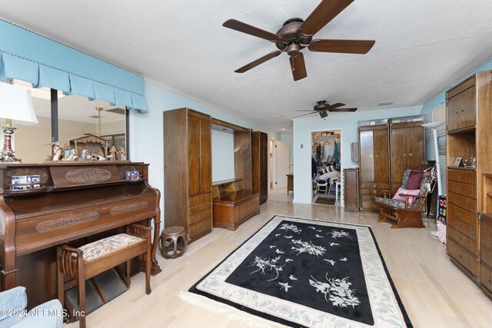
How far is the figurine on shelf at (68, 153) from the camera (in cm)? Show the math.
Edge pixels: (68, 144), (68, 160)
Actual span ≈ 17.9 cm
Span in pixels = 160 − 144 = 16 px
Focal length ≈ 200 px
Distance from the camera = focal length × actual span / span in pixels = 200 × 17.9 / 16 = 223.7 cm
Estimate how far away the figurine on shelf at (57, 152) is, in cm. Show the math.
Edge pixels: (57, 142), (56, 161)
Actual span ≈ 19.0 cm
Span in pixels = √((57 − 56)² + (161 − 142)²) = 19 px
Distance from the camera = focal length × actual span / span in pixels = 200 × 19.0 / 19 = 200.0 cm
